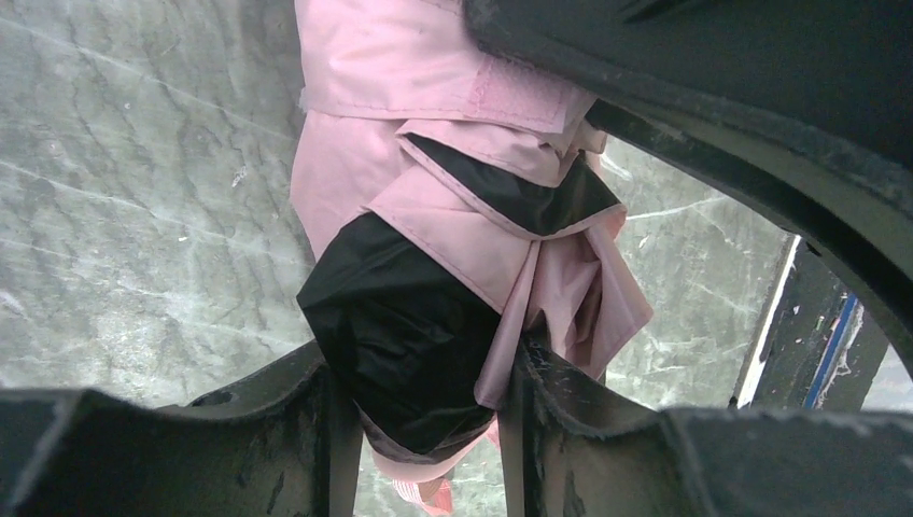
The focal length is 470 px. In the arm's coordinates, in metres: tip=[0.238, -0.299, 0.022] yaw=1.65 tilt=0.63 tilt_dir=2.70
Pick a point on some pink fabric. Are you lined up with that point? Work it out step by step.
Pink fabric: at (401, 78)
Spot straight below the gripper: (436, 315)
Error right in the image ≈ -0.018 m
Error up in the image ≈ 0.070 m
Image right, in the arm's axes = (cos(yaw), sin(yaw)) = (cos(1.65), sin(1.65)) = (-0.079, 0.997)
Image up, in the arm's axes = (-sin(yaw), cos(yaw)) = (-0.997, -0.079)
Move = error right × image right + error up × image up = -0.018 × (-0.079, 0.997) + 0.070 × (-0.997, -0.079) = (-0.068, -0.023) m
New position = tip + move = (0.238, -0.299) + (-0.068, -0.023) = (0.170, -0.322) m
Distance to move = √((-0.068)² + (-0.023)²) = 0.072 m
Lined up (within 0.02 m)? 0.072 ≥ 0.02, so no
